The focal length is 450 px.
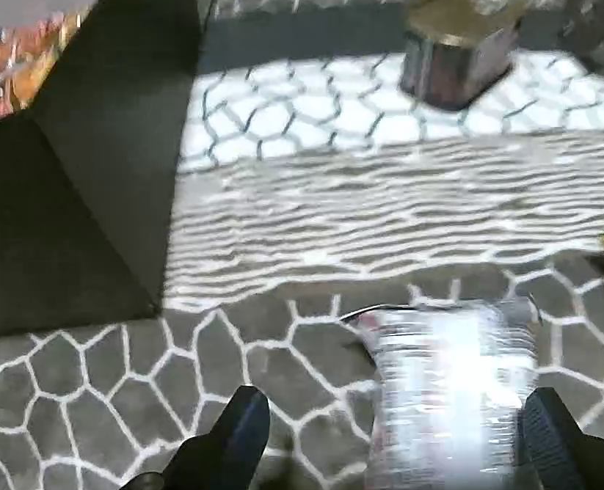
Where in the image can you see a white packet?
(447, 392)

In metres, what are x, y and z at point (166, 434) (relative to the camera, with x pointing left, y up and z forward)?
(0.059, -0.075, 0.168)

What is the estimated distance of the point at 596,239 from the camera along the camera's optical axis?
199mm

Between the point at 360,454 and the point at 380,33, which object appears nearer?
the point at 360,454

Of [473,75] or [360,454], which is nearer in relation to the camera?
[360,454]

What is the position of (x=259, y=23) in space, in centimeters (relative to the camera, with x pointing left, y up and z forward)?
(4.2, 18.1, 34.1)

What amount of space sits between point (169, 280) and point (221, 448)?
13.6cm

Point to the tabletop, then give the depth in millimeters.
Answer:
(471, 186), 224 millimeters

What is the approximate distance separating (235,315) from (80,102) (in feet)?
0.359

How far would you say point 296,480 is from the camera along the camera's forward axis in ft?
0.505

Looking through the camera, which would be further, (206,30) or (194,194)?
(206,30)

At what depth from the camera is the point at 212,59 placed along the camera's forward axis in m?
0.315

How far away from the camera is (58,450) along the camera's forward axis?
167mm

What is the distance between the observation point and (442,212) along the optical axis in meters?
0.216

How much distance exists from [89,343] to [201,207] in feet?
0.291

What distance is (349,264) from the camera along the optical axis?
8.06 inches

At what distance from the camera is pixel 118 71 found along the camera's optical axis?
0.551 feet

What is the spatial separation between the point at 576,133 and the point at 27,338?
1.115ft

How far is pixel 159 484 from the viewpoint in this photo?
0.071 m
